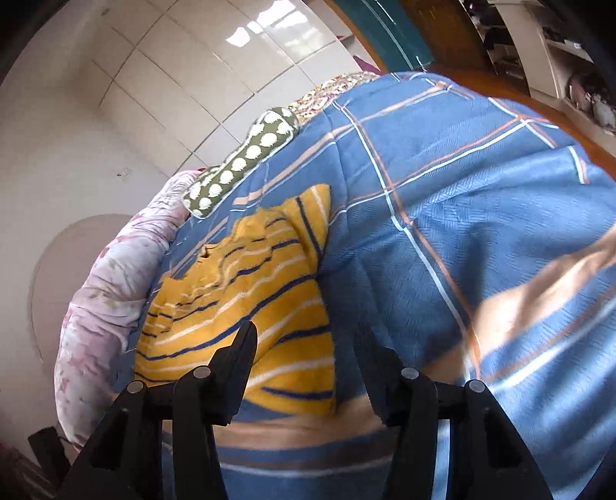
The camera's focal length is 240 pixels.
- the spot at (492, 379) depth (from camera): 7.4 centimeters
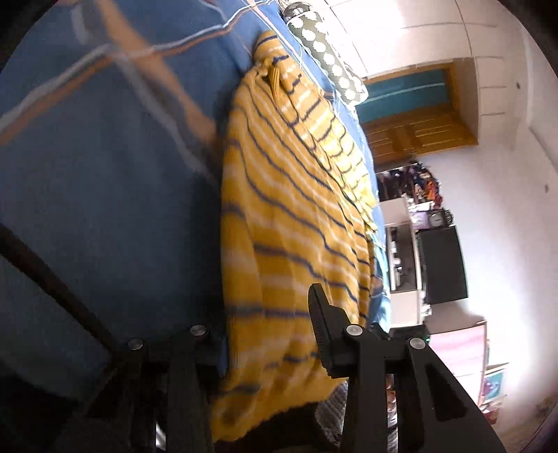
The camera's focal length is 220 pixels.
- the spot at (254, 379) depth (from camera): 9.3 centimeters
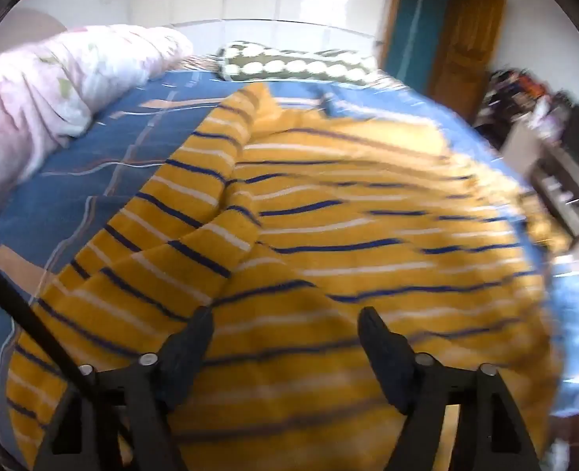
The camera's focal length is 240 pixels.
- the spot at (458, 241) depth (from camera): 20.4 centimeters
